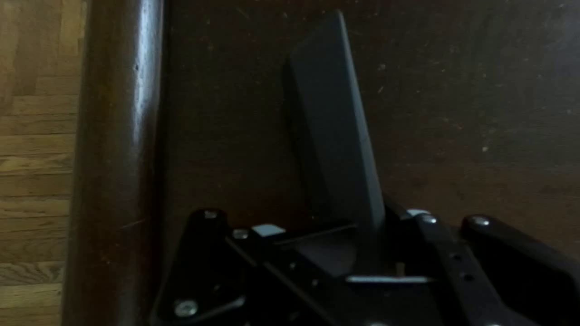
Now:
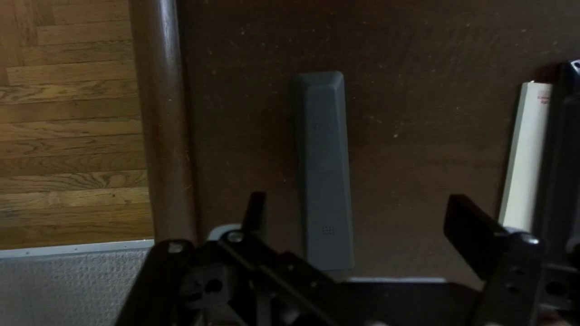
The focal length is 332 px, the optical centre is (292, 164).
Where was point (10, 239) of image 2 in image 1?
out of view
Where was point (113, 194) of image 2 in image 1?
[59, 292]
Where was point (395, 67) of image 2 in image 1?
[472, 53]
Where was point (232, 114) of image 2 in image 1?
[233, 109]
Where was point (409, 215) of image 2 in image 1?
hidden
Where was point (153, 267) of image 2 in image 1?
on the gripper
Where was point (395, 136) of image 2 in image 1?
[484, 149]
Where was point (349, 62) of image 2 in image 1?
[408, 43]
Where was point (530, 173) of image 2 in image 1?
out of view
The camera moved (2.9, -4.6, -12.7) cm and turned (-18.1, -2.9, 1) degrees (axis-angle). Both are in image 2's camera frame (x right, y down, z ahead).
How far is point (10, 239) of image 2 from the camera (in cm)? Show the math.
Match in image 1: out of view, so can't triangulate
Depth by eye ≈ 103.8 cm
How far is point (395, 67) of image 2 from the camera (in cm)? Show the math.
Match in image 1: (472, 53)
Lens distortion: small
Without the rotation = (472, 53) rotated by (18.1, 2.9, -1) degrees = (528, -93)
Disparity in y = -93 - 67 = -160 px
Pixels from centre = -93 - 164 = -257 px
Depth = (focal length · move down - pixels from centre · move ahead) / disparity = (332 · (-4.6) - (-257) · (-12.7)) / (-160) = (-1527.2 - 3263.9) / (-160) = -4791.1 / (-160) = 29.9 cm
